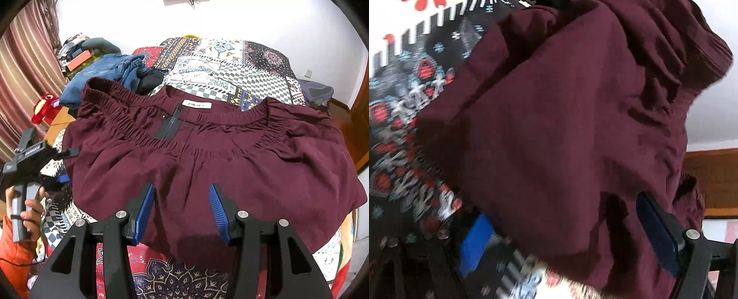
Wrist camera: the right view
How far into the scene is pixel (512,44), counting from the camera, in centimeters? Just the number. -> 11
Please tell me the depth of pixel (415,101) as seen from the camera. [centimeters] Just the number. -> 8
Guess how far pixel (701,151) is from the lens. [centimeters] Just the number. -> 182
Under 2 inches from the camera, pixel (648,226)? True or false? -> False
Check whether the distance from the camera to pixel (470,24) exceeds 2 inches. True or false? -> True
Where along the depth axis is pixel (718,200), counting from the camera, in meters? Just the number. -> 1.39
